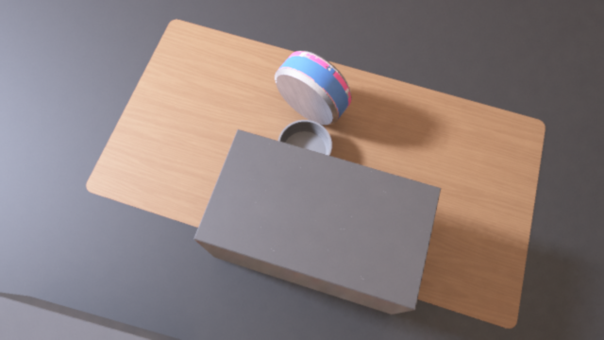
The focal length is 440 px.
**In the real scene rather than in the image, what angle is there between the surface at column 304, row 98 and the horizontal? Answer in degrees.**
90 degrees

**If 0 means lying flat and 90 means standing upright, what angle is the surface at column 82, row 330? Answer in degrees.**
0 degrees

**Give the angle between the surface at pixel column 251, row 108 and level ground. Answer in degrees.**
0 degrees

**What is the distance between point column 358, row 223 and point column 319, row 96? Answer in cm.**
14.5 cm

